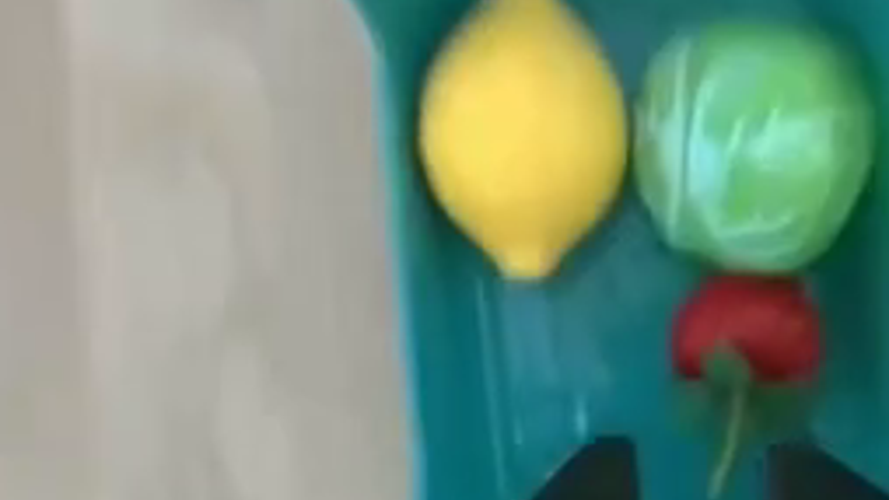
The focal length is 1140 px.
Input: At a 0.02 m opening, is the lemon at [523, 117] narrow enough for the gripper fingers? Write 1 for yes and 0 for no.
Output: 0
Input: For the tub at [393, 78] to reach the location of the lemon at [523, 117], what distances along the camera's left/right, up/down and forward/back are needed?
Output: Right 0.025 m; down 0.009 m; back 0.011 m.
